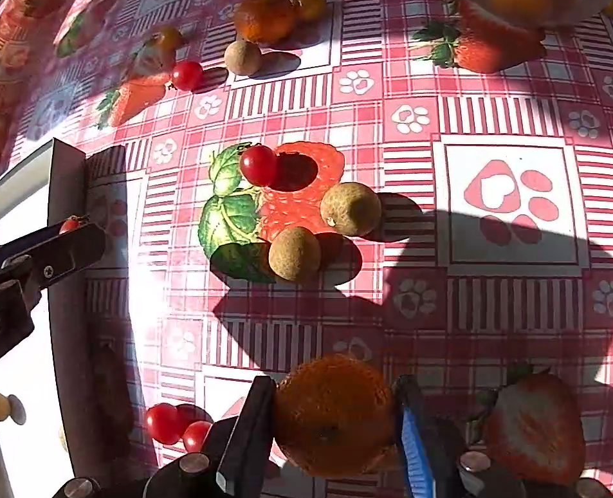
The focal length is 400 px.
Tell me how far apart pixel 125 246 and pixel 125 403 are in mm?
100

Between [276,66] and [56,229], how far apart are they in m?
0.160

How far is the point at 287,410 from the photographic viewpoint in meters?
0.098

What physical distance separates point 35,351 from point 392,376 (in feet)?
0.867

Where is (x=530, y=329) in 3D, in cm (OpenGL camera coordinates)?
(10.1, -3.5, -15.7)

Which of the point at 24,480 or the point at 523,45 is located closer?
the point at 523,45

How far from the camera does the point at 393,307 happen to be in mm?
179

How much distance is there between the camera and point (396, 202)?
0.189 metres

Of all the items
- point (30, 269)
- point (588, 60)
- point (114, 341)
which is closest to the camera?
point (30, 269)

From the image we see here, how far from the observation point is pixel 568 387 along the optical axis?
14.4cm

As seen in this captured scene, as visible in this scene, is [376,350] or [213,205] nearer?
[376,350]

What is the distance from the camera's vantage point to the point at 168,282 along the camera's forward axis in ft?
0.729

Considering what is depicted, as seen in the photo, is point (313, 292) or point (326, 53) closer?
point (313, 292)

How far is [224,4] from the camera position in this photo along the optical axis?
0.267 m

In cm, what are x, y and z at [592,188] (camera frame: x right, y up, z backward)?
(14.1, 3.4, -15.9)

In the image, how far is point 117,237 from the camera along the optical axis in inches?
9.61

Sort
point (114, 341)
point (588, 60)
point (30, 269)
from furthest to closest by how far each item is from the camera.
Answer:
point (114, 341)
point (588, 60)
point (30, 269)

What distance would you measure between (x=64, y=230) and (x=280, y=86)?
14.7 centimetres

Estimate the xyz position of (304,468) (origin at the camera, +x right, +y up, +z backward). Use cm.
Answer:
(-0.1, -6.0, -9.7)

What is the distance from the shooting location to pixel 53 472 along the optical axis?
0.225m

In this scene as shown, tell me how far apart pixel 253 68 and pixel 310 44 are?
3.9 cm

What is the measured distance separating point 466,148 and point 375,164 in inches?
1.87

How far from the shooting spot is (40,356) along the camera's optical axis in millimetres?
247
